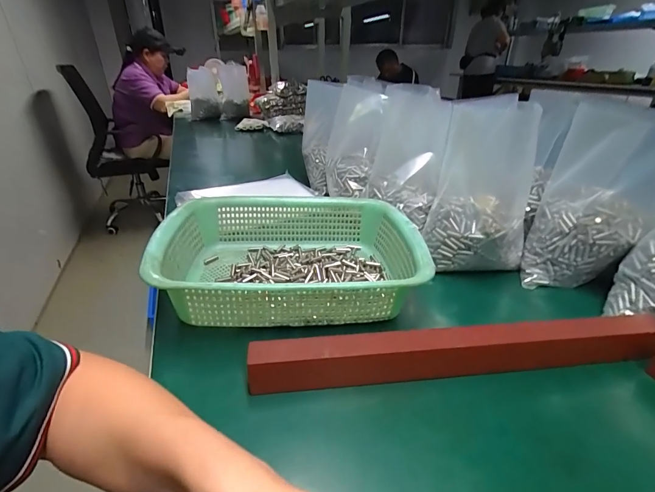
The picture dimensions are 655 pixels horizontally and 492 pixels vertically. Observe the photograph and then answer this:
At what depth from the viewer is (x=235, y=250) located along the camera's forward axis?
1.662ft

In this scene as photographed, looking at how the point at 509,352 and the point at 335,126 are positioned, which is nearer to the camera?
the point at 509,352

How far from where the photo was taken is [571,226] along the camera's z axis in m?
0.427

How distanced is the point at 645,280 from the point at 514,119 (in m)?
0.242

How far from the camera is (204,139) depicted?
4.611 ft

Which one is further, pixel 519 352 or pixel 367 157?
pixel 367 157

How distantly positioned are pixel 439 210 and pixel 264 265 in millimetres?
250

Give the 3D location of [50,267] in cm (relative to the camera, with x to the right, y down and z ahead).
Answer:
(-128.7, 9.7, 162.9)

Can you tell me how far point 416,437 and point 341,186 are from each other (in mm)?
464

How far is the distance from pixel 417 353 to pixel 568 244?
27.0 cm

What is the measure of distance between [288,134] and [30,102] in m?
1.388

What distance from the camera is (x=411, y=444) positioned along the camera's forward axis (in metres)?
0.267

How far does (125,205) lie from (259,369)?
244.1cm

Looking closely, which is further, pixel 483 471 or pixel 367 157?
pixel 367 157

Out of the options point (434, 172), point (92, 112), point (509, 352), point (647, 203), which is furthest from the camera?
point (92, 112)

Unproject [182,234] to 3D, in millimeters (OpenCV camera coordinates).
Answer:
(-180, -15, 435)

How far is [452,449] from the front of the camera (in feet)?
0.872

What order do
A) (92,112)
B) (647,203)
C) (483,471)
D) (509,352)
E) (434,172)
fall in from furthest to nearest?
(92,112) → (434,172) → (647,203) → (509,352) → (483,471)

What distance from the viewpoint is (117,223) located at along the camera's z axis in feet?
6.977

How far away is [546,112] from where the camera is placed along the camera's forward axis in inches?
19.76

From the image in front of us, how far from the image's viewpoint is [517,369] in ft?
1.101

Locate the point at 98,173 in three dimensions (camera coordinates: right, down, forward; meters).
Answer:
(-1.224, -0.389, 1.875)

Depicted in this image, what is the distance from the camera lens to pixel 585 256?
0.429m
